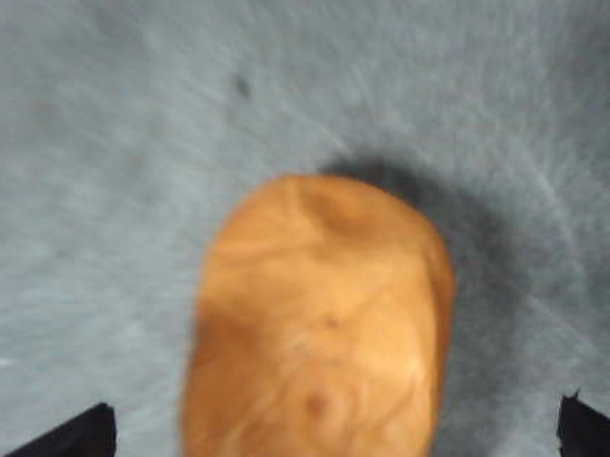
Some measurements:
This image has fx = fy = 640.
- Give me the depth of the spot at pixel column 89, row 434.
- Roughly 4.4 inches from the viewpoint.
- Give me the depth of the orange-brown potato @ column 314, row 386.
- Roughly 4.7 inches from the viewpoint.
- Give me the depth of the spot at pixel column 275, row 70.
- Roughly 6.3 inches from the viewpoint.
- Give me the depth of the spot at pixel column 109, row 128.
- Roughly 6.7 inches from the viewpoint.
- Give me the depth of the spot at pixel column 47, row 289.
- Roughly 6.9 inches from the viewpoint.
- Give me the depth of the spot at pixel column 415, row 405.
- Roughly 4.6 inches from the viewpoint.
